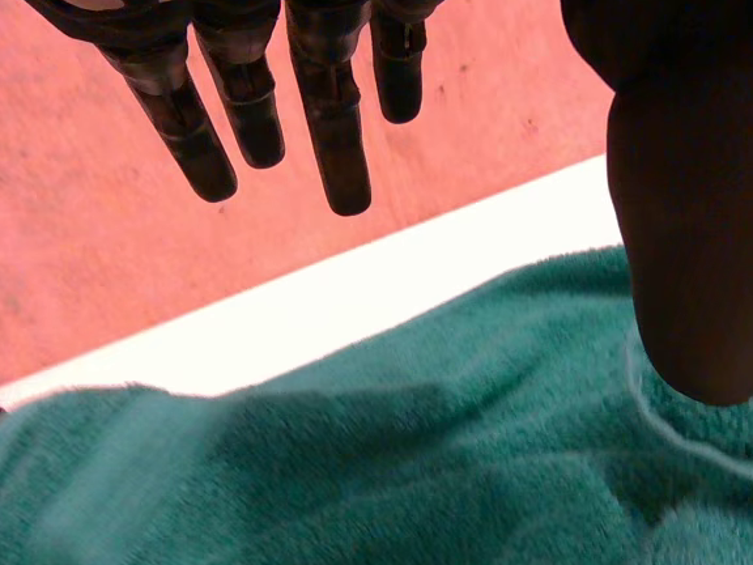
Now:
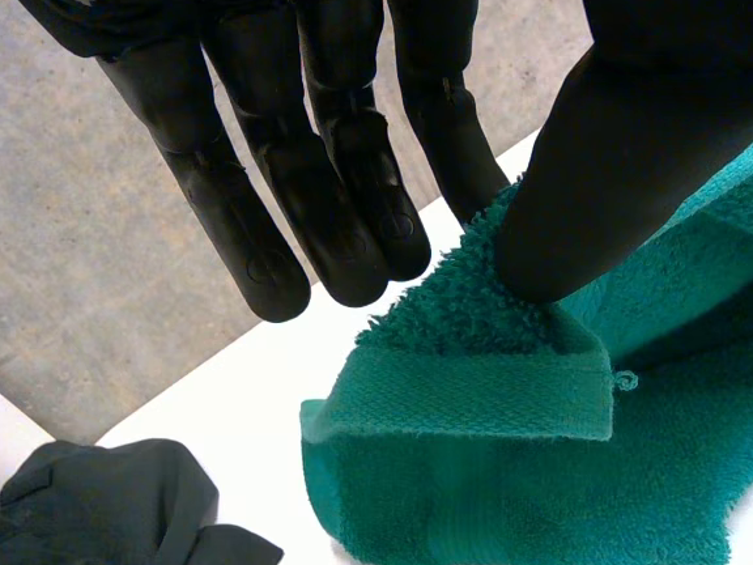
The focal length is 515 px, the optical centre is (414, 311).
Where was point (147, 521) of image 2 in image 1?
out of view
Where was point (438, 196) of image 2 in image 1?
[409, 226]
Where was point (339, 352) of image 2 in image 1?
[232, 357]
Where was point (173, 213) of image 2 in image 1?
[117, 177]
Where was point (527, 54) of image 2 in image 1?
[533, 102]
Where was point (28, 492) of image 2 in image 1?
out of view
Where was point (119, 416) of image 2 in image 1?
[8, 377]
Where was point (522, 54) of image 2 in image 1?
[528, 101]
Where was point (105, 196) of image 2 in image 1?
[47, 143]
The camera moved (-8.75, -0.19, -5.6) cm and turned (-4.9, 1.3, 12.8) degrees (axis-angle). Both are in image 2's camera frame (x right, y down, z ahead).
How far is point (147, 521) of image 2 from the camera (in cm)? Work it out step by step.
Match in image 1: out of view, so can't triangulate
Depth ≈ 33.2 cm
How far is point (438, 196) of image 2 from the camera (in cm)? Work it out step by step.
Match in image 1: (409, 226)
Lens distortion: small
Without the rotation = (409, 226) rotated by (4.9, -1.3, -12.8) degrees = (373, 185)
Shift in x = 373 - 438 = -65 px
Pixels from centre = 373 - 414 = -41 px
Depth = (focal length * move right - pixels from centre * move ahead) / shift = (515 * (-8.75) - (-41) * (-5.6)) / (-65) = (-4506.25 - 229.6) / (-65) = -4735.85 / (-65) = 72.9 cm
